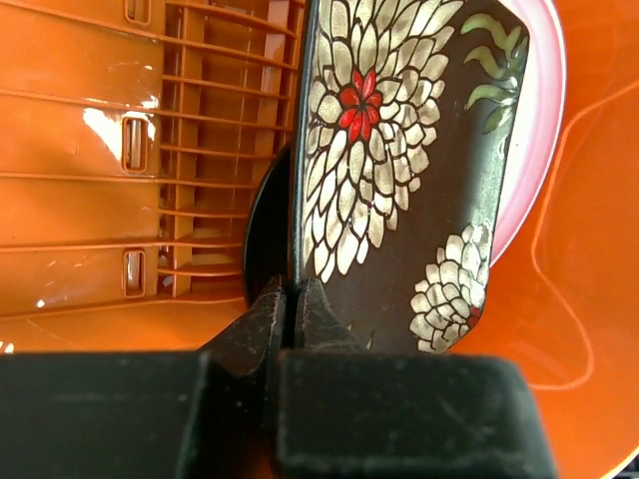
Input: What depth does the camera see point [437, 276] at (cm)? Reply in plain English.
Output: From the lens, point [437, 276] is about 22.4 cm away.
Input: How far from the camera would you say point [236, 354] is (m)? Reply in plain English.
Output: Looking through the camera, point [236, 354] is about 0.077 m away.
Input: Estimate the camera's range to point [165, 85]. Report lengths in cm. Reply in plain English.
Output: Measured from the camera, point [165, 85] is 17.9 cm away.
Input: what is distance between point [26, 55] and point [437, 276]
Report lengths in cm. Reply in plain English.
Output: The straight-line distance between point [26, 55] and point [437, 276] is 21.9 cm.
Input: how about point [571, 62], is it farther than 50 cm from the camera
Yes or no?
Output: no
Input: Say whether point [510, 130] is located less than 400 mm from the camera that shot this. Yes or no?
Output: yes
